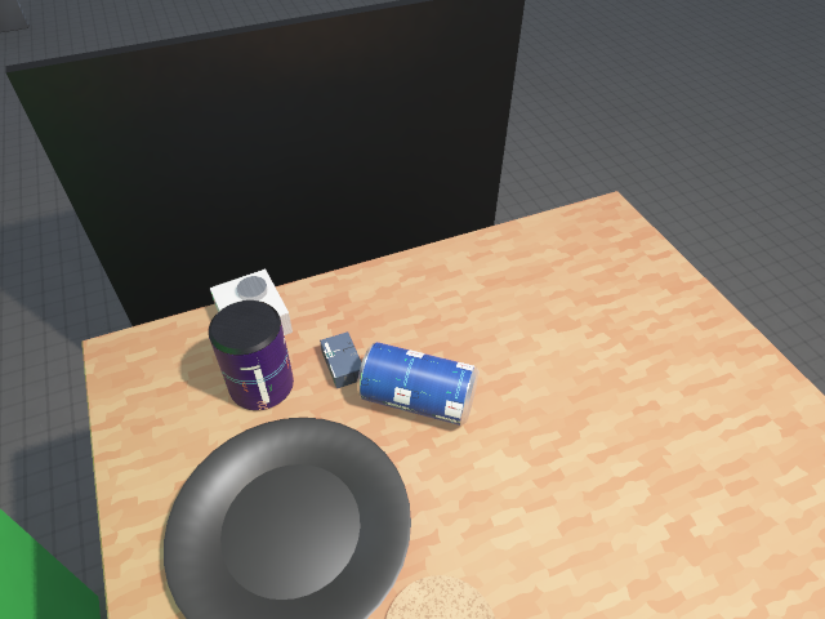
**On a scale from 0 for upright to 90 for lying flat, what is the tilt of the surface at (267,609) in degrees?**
71°

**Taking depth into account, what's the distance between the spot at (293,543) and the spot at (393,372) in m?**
0.19 meters

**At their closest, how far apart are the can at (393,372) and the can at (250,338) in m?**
0.08 meters

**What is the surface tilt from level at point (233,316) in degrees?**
0°

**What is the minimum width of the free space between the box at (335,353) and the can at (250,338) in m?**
0.04 meters

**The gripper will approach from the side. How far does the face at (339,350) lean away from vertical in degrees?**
90°

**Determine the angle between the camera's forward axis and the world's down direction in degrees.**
42°

